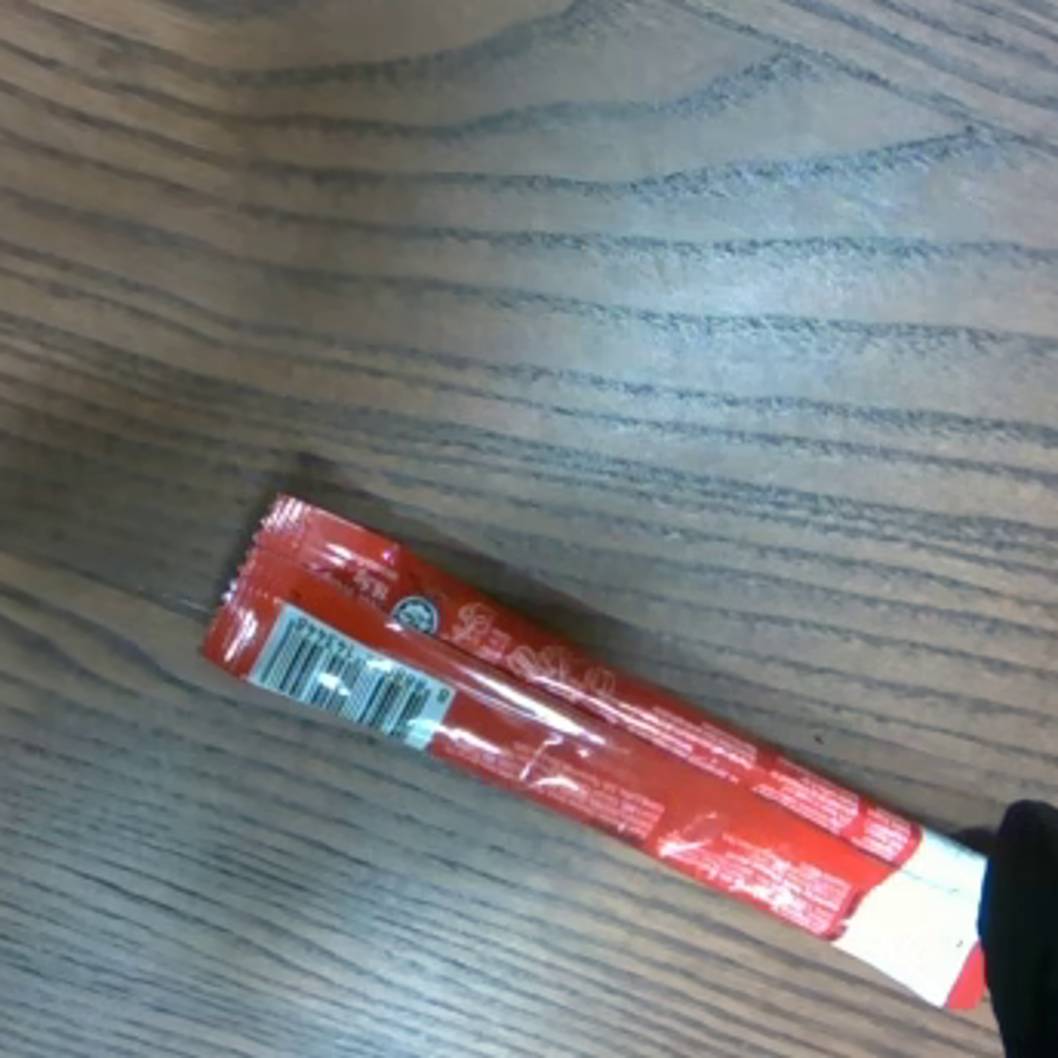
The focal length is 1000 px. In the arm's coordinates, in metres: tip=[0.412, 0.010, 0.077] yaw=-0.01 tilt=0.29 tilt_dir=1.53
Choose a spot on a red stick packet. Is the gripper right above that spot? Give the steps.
Red stick packet: pixel (299, 638)
Going straight down, the gripper lands at: (428, 636)
Offset right in the picture ≈ -0.022 m
Offset up in the picture ≈ -0.001 m
Picture right, in the arm's axes = (cos(yaw), sin(yaw)) = (cos(-0.01), sin(-0.01)) = (1.000, -0.010)
Picture up, in the arm's axes = (-sin(yaw), cos(yaw)) = (0.010, 1.000)
Move = offset right × picture right + offset up × picture up = -0.022 × (1.000, -0.010) + (-0.001) × (0.010, 1.000) = (-0.022, -0.001) m
New position = tip + move = (0.412, 0.010) + (-0.022, -0.001) = (0.390, 0.009) m
Distance to move = √((-0.022)² + (-0.001)²) = 0.022 m
Lined up (within 0.02 m)? 0.022 ≥ 0.02, so no
